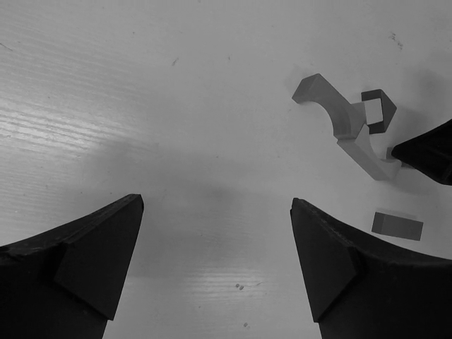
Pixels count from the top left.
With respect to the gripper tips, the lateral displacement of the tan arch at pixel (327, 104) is 10.9 cm right.
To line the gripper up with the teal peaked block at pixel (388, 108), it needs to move 18.0 cm right.
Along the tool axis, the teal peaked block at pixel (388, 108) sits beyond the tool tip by 16.1 cm.
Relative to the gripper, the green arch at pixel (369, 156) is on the right.
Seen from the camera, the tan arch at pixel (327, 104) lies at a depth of 28.4 cm.
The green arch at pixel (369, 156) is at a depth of 29.1 cm.
